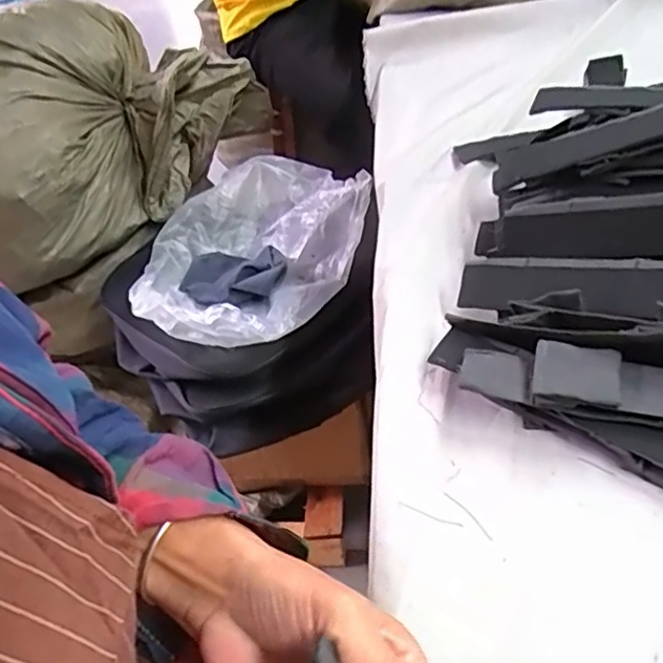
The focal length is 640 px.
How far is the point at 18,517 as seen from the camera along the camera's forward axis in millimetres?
184

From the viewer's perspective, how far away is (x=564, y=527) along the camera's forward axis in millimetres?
389

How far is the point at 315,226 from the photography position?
1052 millimetres

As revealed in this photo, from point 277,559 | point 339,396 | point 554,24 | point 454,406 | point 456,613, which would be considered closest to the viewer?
point 277,559

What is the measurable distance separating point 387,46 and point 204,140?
39.4cm

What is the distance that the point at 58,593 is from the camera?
18.5cm

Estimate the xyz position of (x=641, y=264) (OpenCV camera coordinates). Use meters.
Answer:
(0.230, -0.049, 0.474)

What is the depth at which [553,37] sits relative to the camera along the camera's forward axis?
41.08 inches

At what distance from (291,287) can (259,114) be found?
0.516m

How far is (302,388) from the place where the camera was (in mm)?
969

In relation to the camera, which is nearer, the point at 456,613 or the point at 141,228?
the point at 456,613

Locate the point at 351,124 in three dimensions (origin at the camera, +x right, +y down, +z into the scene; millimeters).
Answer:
(44, -448, 1382)

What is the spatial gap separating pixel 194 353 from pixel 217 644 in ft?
2.370

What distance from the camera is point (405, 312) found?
0.561 metres

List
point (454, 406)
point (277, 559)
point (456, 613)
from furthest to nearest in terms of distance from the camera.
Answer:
1. point (454, 406)
2. point (456, 613)
3. point (277, 559)

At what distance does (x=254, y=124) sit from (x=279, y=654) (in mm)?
1232

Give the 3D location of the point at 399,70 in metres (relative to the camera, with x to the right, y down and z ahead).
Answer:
(0.110, -0.425, 1.042)

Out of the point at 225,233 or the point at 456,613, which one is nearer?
the point at 456,613

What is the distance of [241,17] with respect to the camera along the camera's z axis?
1.525 metres

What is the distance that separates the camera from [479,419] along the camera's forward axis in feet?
1.518

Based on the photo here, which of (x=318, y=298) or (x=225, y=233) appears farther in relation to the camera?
(x=225, y=233)

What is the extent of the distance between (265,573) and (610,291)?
34.1cm

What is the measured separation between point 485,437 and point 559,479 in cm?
5.6
